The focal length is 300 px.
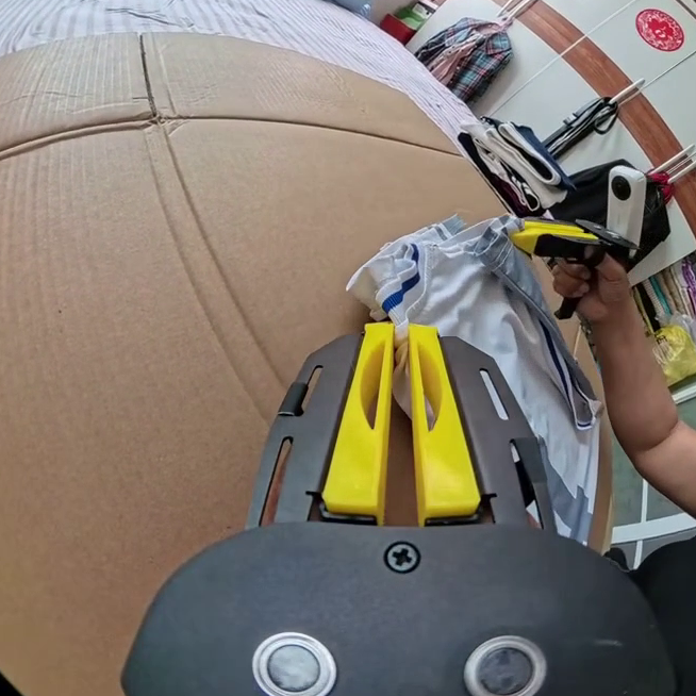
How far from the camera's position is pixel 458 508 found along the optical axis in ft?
0.201

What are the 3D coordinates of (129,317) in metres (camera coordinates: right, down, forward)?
(-0.147, -0.017, 0.172)

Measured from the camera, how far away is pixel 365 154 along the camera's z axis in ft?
1.338

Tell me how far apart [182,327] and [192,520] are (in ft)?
0.402

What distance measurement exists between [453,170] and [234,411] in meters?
0.694

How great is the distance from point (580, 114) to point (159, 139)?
254.3cm

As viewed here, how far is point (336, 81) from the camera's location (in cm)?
48.8

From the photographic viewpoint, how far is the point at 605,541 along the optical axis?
0.368 metres

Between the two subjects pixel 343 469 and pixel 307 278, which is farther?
pixel 307 278

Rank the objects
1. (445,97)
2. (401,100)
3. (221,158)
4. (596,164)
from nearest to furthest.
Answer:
(221,158), (401,100), (445,97), (596,164)

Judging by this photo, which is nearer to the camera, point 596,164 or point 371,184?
point 371,184

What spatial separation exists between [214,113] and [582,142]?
2.469 metres

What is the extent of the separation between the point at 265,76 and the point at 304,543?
0.587 m

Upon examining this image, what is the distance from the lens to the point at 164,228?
205 millimetres

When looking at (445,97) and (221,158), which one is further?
(445,97)

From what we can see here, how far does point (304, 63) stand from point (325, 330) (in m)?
0.619

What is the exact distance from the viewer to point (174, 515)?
0.475 feet

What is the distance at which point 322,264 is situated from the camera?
0.905 ft

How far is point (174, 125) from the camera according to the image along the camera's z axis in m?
0.240

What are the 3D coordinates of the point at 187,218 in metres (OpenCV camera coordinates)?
(-0.137, -0.104, 0.218)

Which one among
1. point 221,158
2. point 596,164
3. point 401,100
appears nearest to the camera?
point 221,158

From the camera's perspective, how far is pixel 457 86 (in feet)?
5.372

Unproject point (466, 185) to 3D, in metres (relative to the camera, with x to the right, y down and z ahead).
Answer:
(0.270, -0.379, 0.595)
